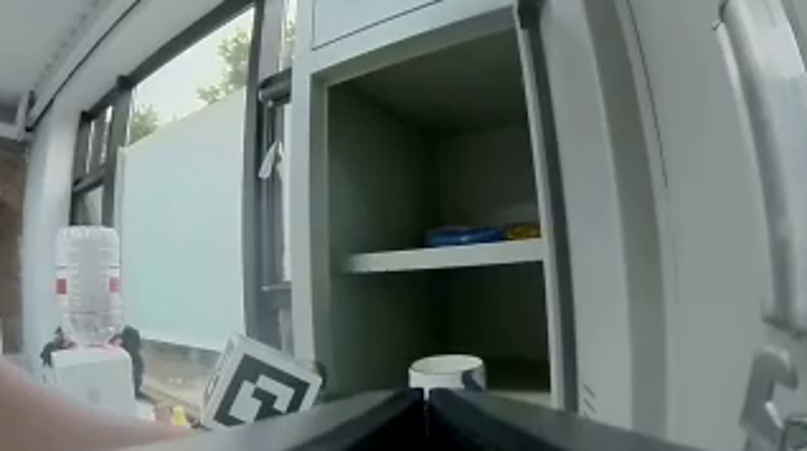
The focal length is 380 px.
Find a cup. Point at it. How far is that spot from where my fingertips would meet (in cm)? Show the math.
Where the fingertips would meet: pixel (411, 370), depth ≈ 10.7 cm
Cup: pixel (460, 373), depth ≈ 34.6 cm
Forward = object depth - fingertip depth = 34.6 - 10.7 = 23.9 cm
Right of the fingertips ≈ 3.1 cm
Down from the fingertips ≈ 12.2 cm
Distance = √(forward² + right² + down²) = √(23.9² + 3.1² + 12.2²) = 27.0 cm
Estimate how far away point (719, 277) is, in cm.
10.8
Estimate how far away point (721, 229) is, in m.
0.11
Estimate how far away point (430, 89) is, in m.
0.51
